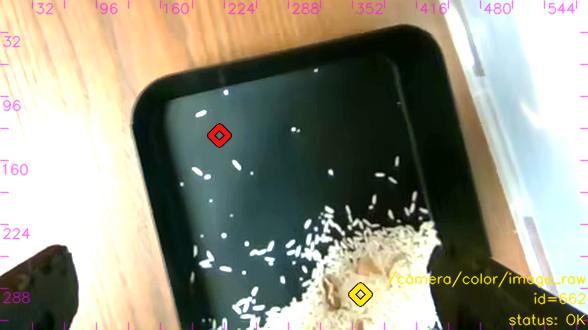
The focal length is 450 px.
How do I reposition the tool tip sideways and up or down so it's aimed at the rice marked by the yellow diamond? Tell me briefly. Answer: It needs 7.0 cm to the right and 16.0 cm down.
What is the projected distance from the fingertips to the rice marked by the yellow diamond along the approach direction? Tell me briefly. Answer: The rice marked by the yellow diamond is 13.3 cm ahead.
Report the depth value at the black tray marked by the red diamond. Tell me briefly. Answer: That's 28.1 cm.
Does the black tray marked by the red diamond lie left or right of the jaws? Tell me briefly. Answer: I'd say left.
